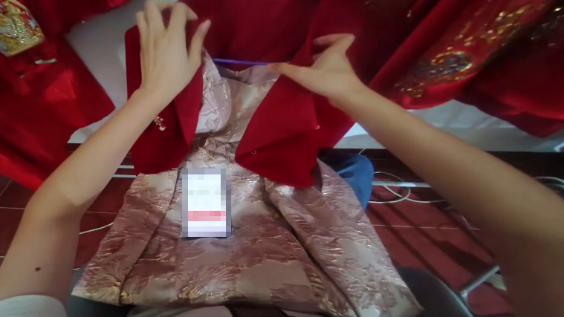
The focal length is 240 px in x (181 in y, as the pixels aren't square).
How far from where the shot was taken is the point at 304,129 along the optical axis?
41.1 centimetres

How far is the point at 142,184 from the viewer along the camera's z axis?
41.0 centimetres

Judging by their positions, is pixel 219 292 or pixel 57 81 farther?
pixel 57 81

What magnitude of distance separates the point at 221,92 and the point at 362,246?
37.3 cm

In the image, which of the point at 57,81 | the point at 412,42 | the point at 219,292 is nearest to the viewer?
the point at 219,292

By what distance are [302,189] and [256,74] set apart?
11.14 inches

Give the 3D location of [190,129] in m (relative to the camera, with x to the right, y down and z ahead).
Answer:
(-0.141, -0.062, 0.366)

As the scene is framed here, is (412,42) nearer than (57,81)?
Yes

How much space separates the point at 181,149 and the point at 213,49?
219 millimetres

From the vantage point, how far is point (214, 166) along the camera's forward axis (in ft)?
1.499

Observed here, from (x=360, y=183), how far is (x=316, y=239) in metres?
0.265

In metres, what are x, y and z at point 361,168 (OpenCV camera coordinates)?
(0.165, 0.032, 0.637)

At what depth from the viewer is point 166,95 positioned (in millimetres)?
263

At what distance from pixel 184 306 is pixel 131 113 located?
29.9 cm

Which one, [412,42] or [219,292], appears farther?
[412,42]

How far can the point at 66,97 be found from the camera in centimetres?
57.4

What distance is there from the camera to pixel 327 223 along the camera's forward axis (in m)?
0.423

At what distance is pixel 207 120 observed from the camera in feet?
1.266

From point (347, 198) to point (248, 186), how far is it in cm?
18.1

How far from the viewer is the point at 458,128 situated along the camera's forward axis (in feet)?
4.170

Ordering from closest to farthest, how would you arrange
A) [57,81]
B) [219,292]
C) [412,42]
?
[219,292], [412,42], [57,81]

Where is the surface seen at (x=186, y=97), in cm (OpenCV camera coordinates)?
(-13.5, -11.8, 33.3)

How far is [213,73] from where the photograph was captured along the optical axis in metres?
0.349
